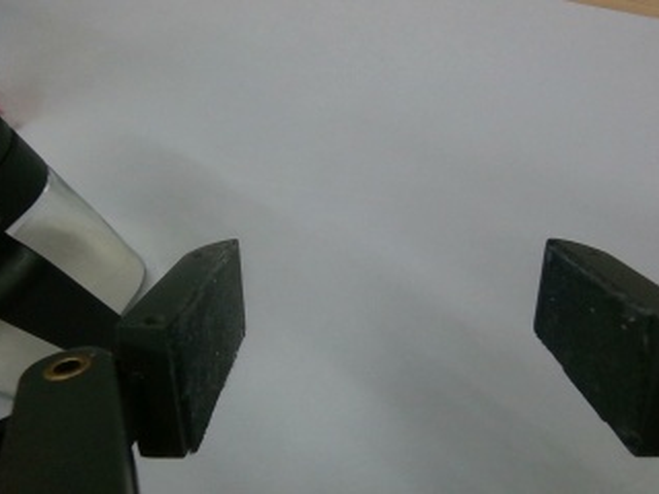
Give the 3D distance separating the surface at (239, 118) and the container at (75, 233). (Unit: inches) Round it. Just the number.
5
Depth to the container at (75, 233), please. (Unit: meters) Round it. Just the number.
0.17
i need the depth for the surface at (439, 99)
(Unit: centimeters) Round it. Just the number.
23
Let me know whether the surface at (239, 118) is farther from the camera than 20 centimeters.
yes
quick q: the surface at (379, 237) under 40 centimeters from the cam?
yes
